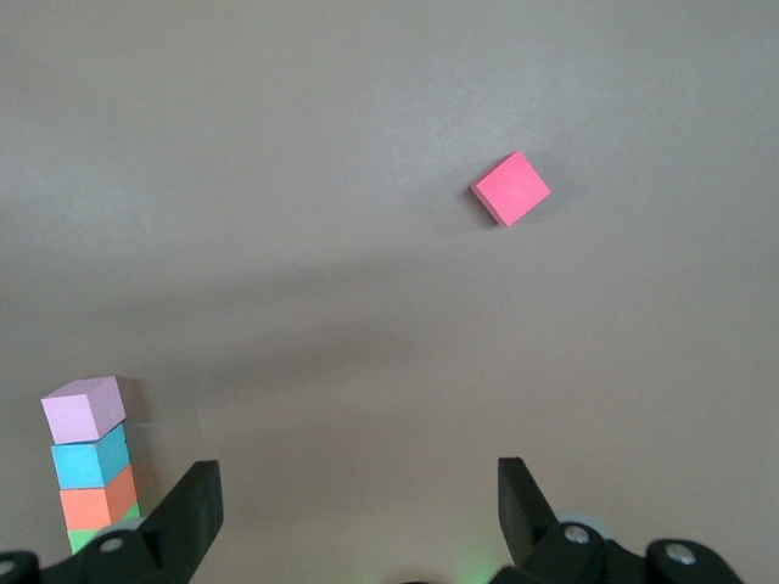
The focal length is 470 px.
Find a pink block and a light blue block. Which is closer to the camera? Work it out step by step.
Pink block: pixel (509, 189), depth ≈ 51.2 cm
Light blue block: pixel (88, 465), depth ≈ 59.3 cm
Compare the depths: 51.2 < 59.3
Answer: pink block
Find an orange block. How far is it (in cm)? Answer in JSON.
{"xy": [90, 507], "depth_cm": 60.7}
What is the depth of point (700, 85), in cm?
53.9
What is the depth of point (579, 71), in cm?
54.0
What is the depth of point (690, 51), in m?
0.532
